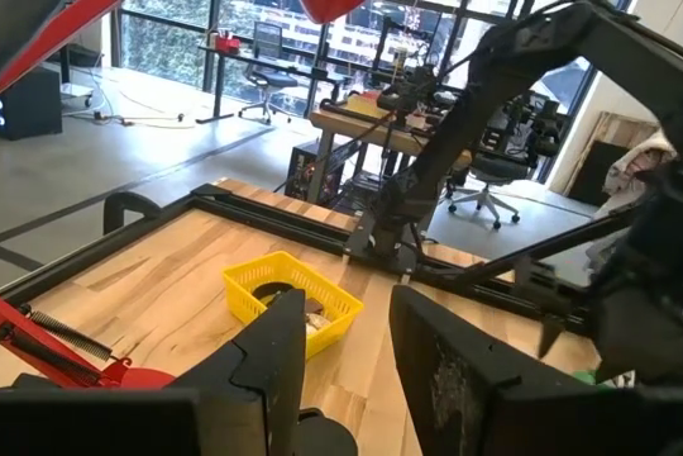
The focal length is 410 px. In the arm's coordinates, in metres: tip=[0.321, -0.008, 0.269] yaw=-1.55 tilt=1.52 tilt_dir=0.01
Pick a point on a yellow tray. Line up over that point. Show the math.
Yellow tray: pixel (338, 326)
Going straight down, the gripper lands: below the image
Error right in the image ≈ 0.064 m
Error up in the image ≈ 0.309 m
Image right, in the arm's axes = (cos(yaw), sin(yaw)) = (cos(-1.55), sin(-1.55)) = (0.021, -1.000)
Image up, in the arm's axes = (-sin(yaw), cos(yaw)) = (1.000, 0.021)
Move = error right · image right + error up · image up = 0.064 · (0.021, -1.000) + 0.309 · (1.000, 0.021) = (0.310, -0.058) m
Goal = tip + move = (0.321, -0.008) + (0.310, -0.058) = (0.631, -0.066) m
Distance to move = √(0.310² + (-0.058)²) = 0.315 m
Lined up before the move (within 0.02 m)? 0.315 ≥ 0.02, so no
